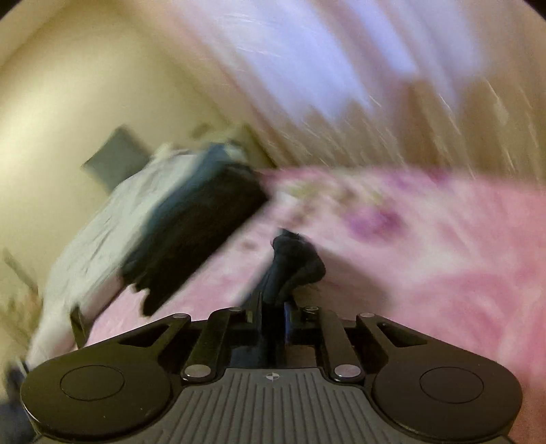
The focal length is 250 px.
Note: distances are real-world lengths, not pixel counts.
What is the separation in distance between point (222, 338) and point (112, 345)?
0.035m

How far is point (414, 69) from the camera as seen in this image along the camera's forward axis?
492 mm

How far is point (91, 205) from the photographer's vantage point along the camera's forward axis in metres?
1.598

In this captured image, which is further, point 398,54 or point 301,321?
point 398,54

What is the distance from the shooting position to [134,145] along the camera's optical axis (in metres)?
1.671

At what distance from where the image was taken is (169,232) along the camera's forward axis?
0.449 meters

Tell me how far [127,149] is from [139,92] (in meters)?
0.473

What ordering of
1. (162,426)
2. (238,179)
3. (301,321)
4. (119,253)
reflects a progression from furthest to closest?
(119,253) → (238,179) → (301,321) → (162,426)

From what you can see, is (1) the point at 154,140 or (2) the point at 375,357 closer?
(2) the point at 375,357

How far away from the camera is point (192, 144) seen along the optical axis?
188.9 cm

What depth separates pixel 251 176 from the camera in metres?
0.453

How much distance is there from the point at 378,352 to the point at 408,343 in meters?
0.014

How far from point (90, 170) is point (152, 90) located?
31.16 inches

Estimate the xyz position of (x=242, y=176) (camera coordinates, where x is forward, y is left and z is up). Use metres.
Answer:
(0.447, 0.050, 0.109)

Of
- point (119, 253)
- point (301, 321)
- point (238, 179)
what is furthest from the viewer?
point (119, 253)

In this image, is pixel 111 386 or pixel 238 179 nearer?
pixel 111 386

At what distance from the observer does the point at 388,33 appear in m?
0.451

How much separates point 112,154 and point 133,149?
17.6 cm

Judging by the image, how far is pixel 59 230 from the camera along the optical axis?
148.6 centimetres

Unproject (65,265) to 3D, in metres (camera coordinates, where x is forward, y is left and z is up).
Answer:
(1.037, 1.096, -0.150)

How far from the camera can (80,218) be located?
1.565 m

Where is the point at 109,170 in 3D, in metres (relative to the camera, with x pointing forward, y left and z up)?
(1.605, 1.216, 0.511)

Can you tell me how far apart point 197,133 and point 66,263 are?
138.8 cm
